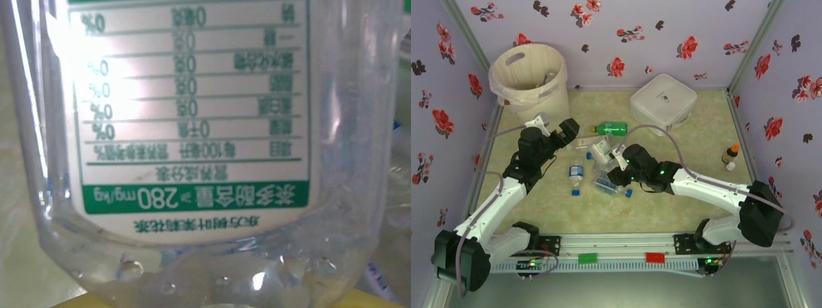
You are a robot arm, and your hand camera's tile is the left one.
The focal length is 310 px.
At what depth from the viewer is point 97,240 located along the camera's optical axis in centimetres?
6.3

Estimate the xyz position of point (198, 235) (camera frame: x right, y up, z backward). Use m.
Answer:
(-0.001, -0.016, -0.061)

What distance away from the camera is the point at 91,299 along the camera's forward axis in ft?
0.24

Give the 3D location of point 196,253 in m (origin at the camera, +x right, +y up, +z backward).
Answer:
(-0.002, -0.020, -0.062)

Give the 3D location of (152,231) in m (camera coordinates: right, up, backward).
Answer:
(-0.010, -0.015, -0.061)

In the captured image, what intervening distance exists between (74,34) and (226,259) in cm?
5.2

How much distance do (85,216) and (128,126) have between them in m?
0.02

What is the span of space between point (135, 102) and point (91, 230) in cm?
2.7

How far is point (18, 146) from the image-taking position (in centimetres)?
31.1

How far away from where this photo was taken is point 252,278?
6.4cm

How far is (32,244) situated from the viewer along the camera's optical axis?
0.27 m

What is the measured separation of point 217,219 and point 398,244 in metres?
0.20

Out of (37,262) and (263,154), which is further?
(37,262)

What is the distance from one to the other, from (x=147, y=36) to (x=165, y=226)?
0.04 metres

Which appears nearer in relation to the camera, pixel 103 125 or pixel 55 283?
pixel 103 125

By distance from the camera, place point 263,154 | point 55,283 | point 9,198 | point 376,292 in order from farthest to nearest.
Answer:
point 9,198, point 55,283, point 376,292, point 263,154

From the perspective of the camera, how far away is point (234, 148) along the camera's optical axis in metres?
0.06

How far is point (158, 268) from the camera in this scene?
6.3 cm

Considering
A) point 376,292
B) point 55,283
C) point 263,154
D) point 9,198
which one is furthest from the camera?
point 9,198

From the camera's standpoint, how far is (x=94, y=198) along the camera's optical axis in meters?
0.06

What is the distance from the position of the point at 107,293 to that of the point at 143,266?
0.01 meters

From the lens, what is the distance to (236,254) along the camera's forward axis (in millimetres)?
63
